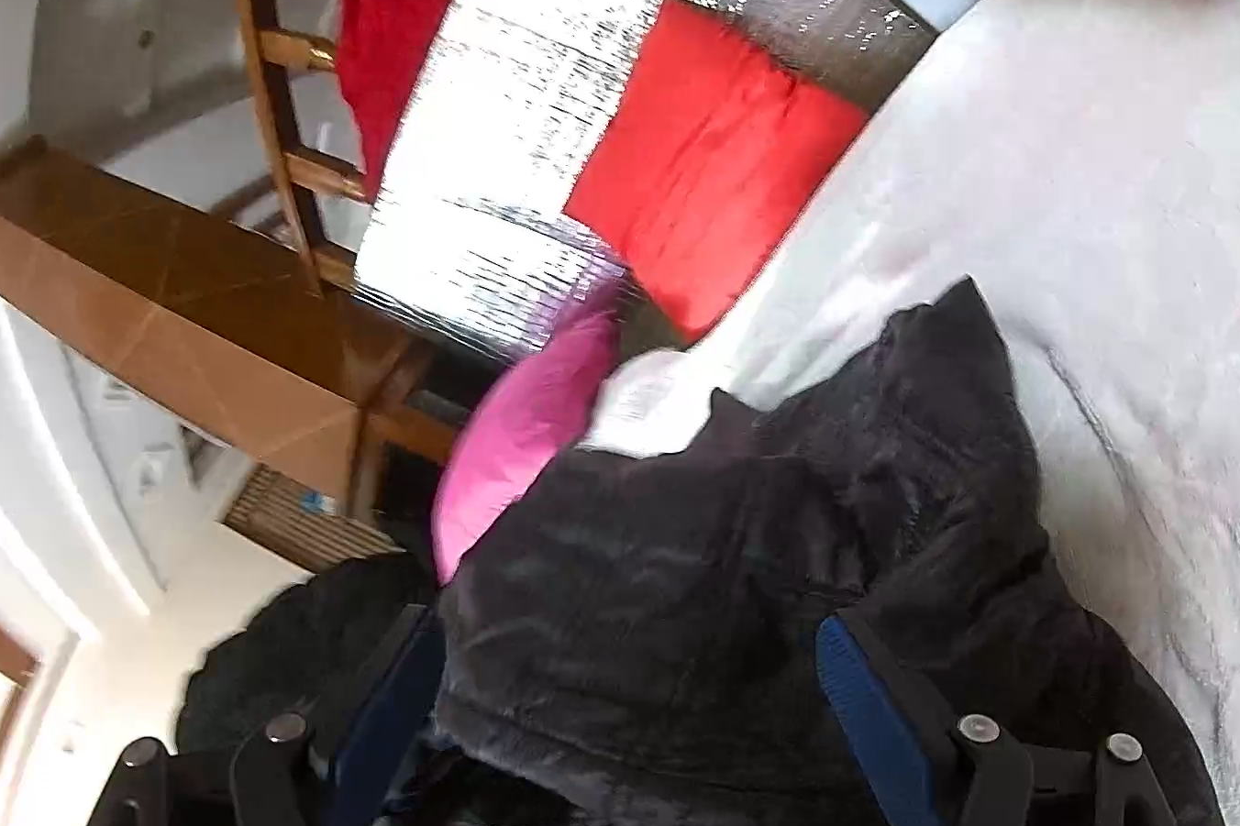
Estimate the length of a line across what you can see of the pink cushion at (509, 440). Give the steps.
Actual span ≈ 45.1 cm
Edge pixels: (432, 524), (616, 324)
Apparent span = √((616 − 432)² + (524 − 324)²) = 272 px
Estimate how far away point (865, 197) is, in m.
0.43
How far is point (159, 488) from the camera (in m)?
2.96
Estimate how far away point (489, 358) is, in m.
1.19
